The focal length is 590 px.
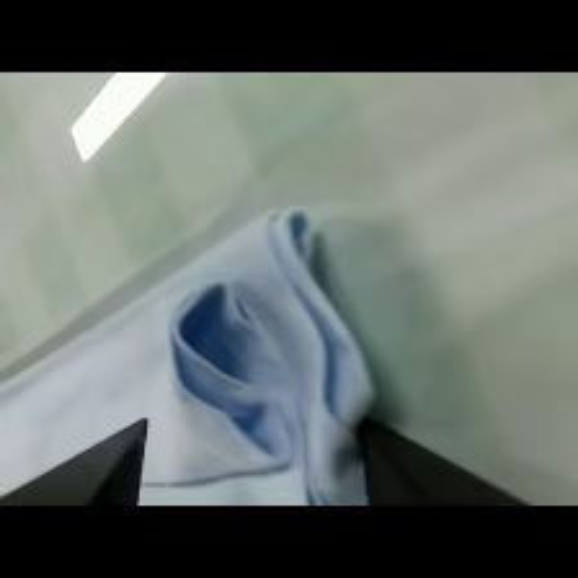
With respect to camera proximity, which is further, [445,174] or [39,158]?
[39,158]

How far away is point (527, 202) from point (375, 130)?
3.9 cm

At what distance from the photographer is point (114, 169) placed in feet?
0.679

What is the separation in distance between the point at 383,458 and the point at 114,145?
0.136 m

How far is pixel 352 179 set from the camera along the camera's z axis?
14.7 cm

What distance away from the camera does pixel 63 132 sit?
0.726ft

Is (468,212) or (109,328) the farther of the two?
(109,328)

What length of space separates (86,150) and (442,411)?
6.00 inches

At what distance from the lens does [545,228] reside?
0.121m

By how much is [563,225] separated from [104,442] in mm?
129

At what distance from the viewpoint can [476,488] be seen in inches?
5.40

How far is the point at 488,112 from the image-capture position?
0.123 m

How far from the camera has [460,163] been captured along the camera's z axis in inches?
5.07

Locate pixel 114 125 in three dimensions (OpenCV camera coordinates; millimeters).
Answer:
(-46, -67, 201)

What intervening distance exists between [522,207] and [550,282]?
1.7 centimetres

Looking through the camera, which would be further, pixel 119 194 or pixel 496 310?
pixel 119 194

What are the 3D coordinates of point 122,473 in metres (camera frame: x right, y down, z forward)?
(-0.036, 0.043, 0.166)

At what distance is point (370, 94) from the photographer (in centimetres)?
13.8

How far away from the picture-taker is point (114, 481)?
159 mm

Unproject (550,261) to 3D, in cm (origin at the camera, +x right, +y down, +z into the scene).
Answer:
(6.2, -1.2, 12.2)
